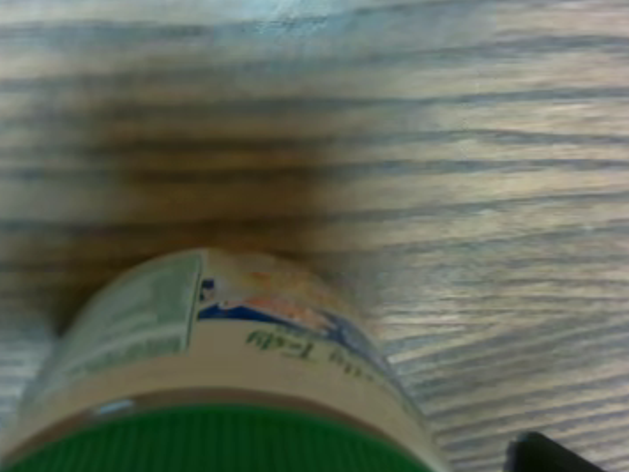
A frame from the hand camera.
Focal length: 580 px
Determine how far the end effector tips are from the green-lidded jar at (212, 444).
Something like 4cm.
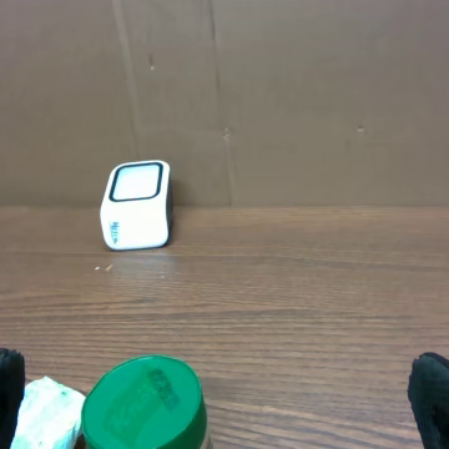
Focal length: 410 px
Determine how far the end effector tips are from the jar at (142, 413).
Something like 14cm.
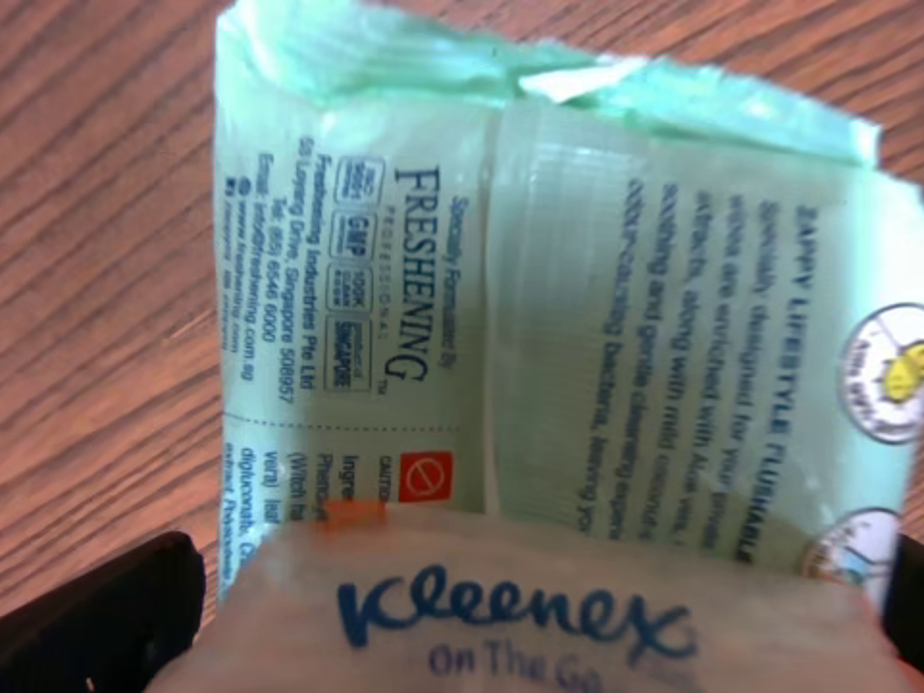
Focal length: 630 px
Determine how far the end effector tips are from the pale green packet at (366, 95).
Something like 7cm.
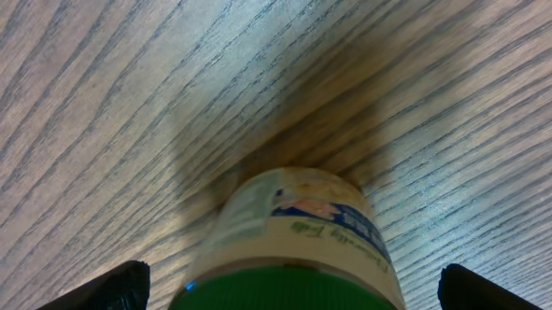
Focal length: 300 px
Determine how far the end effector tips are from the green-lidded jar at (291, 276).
Something like 3cm.
